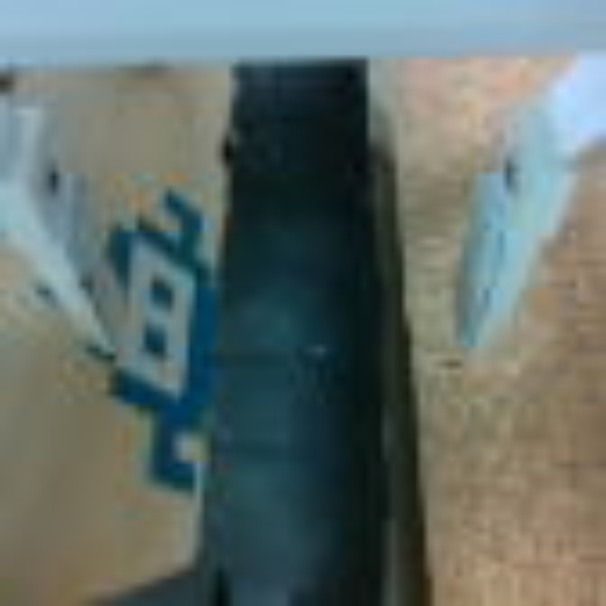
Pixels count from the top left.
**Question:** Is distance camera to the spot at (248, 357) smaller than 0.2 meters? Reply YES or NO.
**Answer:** YES

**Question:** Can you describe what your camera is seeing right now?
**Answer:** Two pale gripper fingers reach in from the left and right sides of my view. Between them runs a long, dark, segmented band, with a smooth light wood-toned surface bearing a blocky robot-like graphic on the left. On the right is a speckled, cork-like surface.

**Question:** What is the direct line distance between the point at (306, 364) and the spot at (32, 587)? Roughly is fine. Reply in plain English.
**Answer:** The straight-line distance between the point at (306, 364) and the spot at (32, 587) is 0.08 meters.

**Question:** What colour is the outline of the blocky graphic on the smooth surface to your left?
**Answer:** Blue

